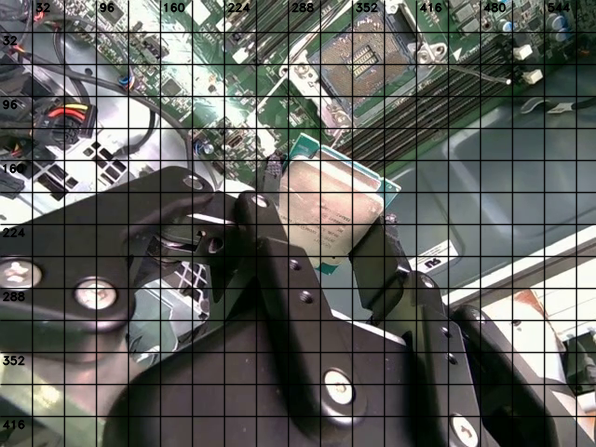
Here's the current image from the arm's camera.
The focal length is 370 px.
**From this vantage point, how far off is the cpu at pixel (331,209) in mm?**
149 mm.

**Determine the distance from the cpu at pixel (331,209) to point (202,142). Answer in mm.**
184 mm.

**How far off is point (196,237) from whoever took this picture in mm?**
106 mm.

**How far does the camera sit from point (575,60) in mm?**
255 mm.

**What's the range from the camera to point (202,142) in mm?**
298 mm.

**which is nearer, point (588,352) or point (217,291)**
Point (217,291).

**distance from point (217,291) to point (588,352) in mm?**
517 mm.

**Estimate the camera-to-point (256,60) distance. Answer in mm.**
249 mm.

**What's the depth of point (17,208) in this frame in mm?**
240 mm.

